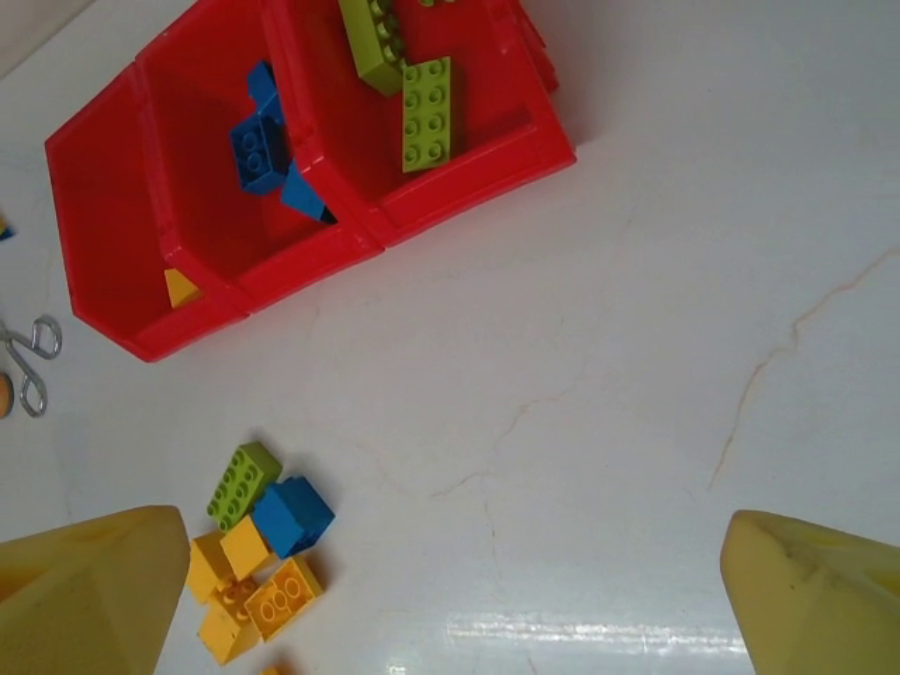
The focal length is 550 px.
Q1. which way does the blue brick near (260, 80) move in the image to get to the blue lego near (291, 516), up or down?
A1. down

Q2. Would you say my fingertips are to the left of the blue lego near (291, 516)?
A2. no

Q3. Should the green brick near (251, 470) be moved right or left so that it lands in the horizontal middle of the photo?
A3. right

Q4. The blue brick near (260, 80) stays where it is. Does the green brick near (251, 470) need to move up or down in the image to get there?
A4. up

